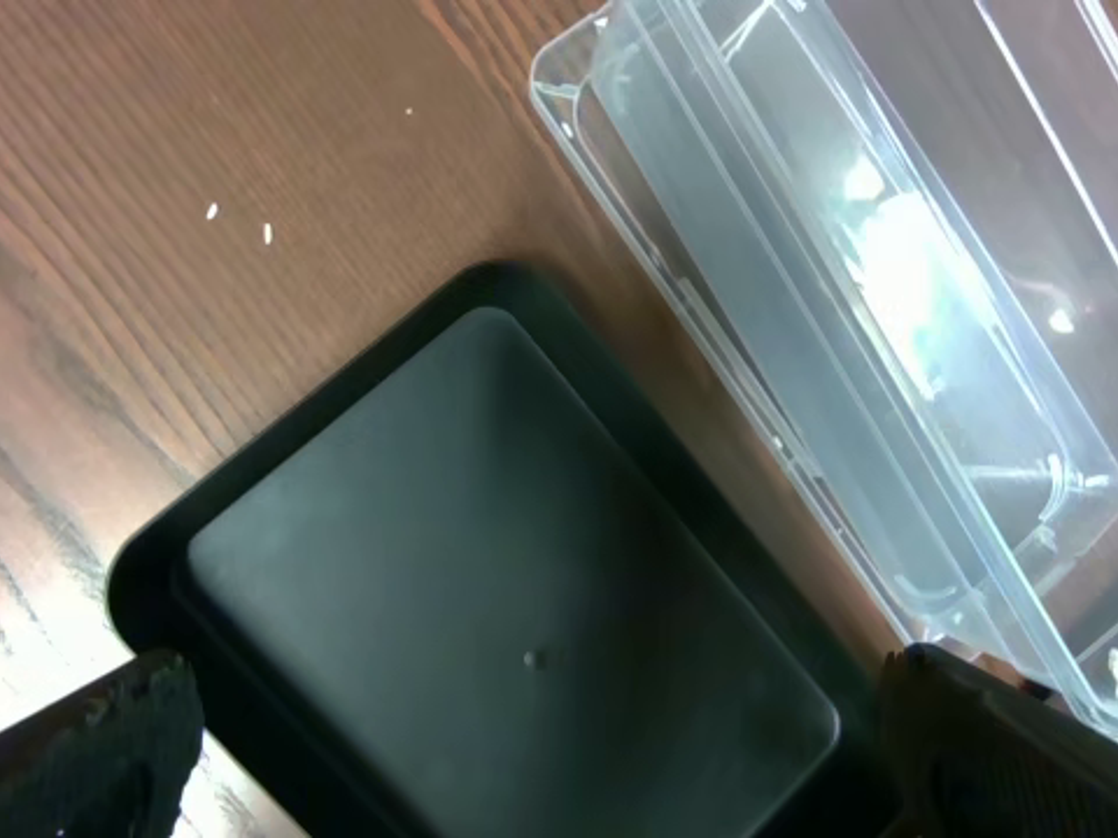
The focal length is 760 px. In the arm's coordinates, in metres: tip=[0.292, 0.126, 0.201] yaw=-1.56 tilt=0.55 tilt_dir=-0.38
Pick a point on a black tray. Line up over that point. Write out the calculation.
Black tray: pixel (492, 627)
Where the gripper would land: (413, 533)
Error right in the picture ~ 0.032 m
Error up in the picture ~ -0.037 m
Picture right, in the arm's axes = (cos(yaw), sin(yaw)) = (cos(-1.56), sin(-1.56)) = (0.011, -1.000)
Picture up, in the arm's axes = (-sin(yaw), cos(yaw)) = (1.000, 0.011)
Move = error right * picture right + error up * picture up = 0.032 * (0.011, -1.000) + (-0.037) * (1.000, 0.011) = (-0.037, -0.032) m
Target = tip + move = (0.292, 0.126) + (-0.037, -0.032) = (0.255, 0.094) m
Distance to move = sqrt((-0.037)**2 + (-0.032)**2) = 0.049 m
Already lined up (within 0.02 m)? 0.049 >= 0.02, so no
